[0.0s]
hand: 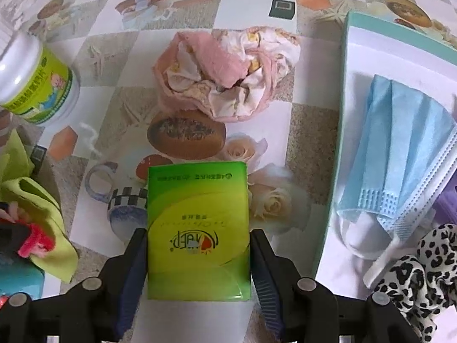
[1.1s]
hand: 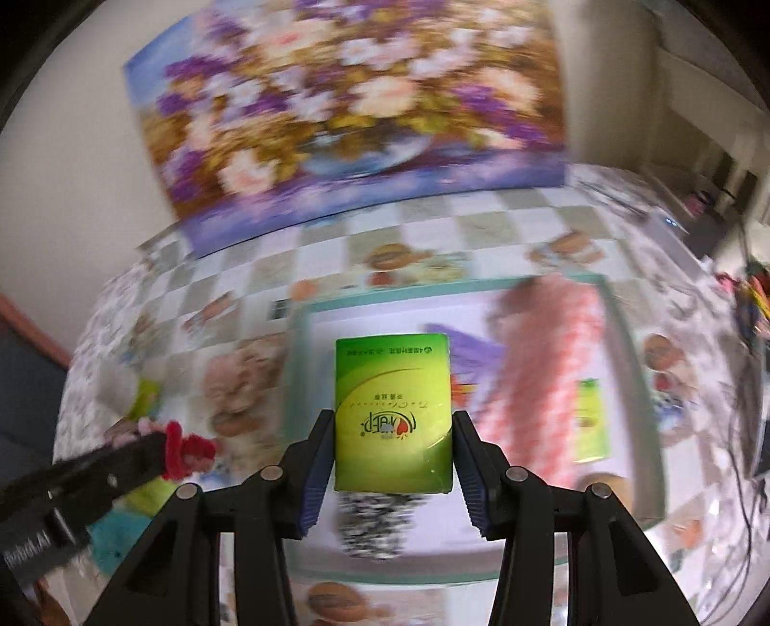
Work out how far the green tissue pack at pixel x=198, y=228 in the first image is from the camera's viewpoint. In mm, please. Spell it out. one hundred seven millimetres
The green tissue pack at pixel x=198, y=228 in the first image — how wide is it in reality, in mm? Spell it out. forty-four millimetres
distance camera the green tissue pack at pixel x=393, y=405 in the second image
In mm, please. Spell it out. one hundred seven millimetres
